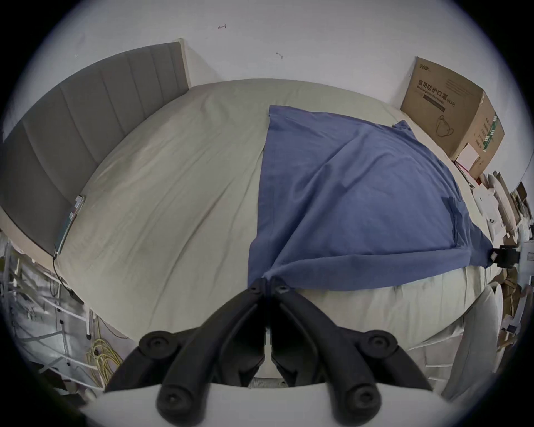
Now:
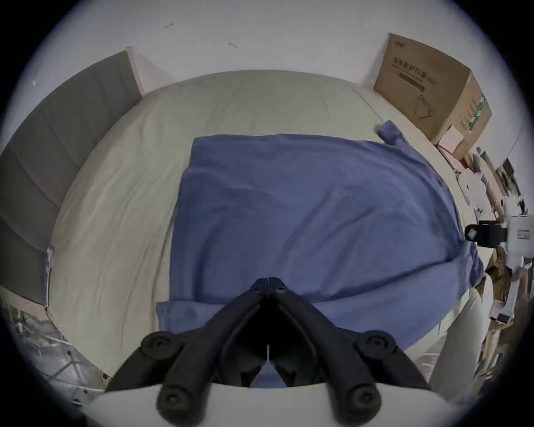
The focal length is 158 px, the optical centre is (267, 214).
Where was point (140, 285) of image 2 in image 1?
[215, 217]
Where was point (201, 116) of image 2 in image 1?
[263, 105]
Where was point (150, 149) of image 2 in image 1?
[218, 121]
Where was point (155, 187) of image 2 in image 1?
[232, 145]
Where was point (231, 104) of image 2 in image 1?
[288, 100]
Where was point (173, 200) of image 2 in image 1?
[254, 156]
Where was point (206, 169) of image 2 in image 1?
[281, 140]
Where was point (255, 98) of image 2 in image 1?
[307, 100]
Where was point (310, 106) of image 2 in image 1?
[352, 112]
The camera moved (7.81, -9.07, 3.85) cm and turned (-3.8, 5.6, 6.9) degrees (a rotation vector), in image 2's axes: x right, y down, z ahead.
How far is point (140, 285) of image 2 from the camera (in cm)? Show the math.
In image 1: (215, 217)
Lens distortion: too large to triangulate
Depth ≈ 14.6 cm
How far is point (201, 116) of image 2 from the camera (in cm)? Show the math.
In image 1: (263, 105)
Lens distortion: too large to triangulate
Depth ≈ 32.7 cm
